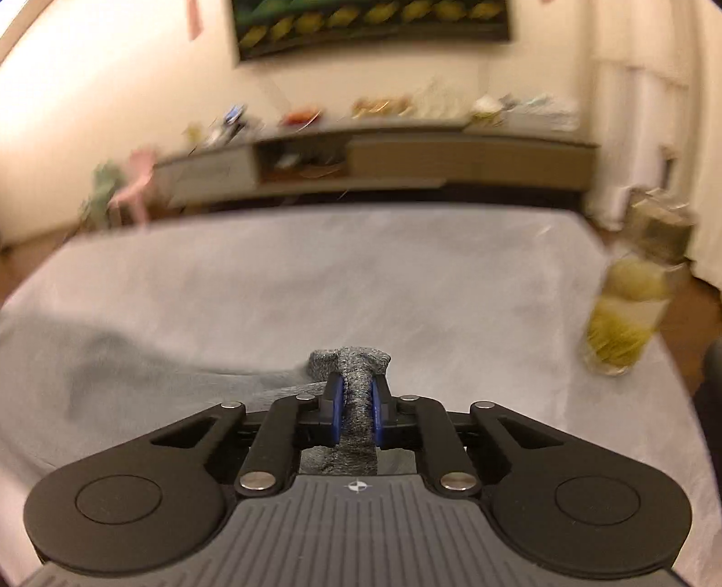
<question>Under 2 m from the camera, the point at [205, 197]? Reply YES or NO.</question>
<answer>YES</answer>
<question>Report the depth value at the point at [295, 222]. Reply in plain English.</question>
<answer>That's 0.462 m.</answer>
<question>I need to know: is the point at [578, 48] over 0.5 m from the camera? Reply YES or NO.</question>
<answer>YES</answer>
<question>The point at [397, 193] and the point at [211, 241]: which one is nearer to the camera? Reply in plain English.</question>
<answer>The nearer one is the point at [211, 241].</answer>
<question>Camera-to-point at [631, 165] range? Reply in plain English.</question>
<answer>The camera is 1.088 m from the point at [631, 165].</answer>
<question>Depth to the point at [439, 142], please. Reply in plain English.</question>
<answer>Maybe 1.330 m.</answer>
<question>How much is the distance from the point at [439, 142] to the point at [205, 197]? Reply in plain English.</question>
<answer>The distance is about 1.238 m.</answer>
